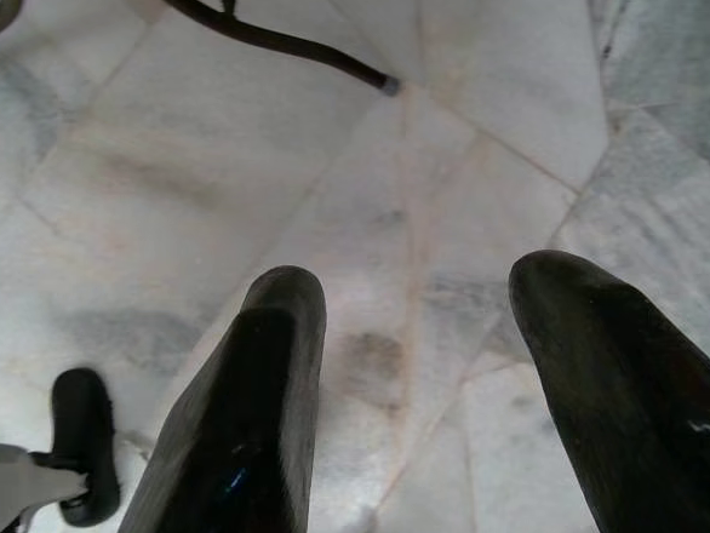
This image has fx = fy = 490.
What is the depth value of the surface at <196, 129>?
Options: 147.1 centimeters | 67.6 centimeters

67.6 centimeters

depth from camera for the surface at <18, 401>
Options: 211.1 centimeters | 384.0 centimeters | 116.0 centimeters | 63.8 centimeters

63.8 centimeters

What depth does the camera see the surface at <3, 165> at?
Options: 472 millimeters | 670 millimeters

670 millimeters

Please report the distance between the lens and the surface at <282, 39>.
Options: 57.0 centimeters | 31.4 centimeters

57.0 centimeters

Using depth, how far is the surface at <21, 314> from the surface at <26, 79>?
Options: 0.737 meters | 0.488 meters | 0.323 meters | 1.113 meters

0.323 meters

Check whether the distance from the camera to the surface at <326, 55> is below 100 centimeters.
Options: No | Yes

Yes

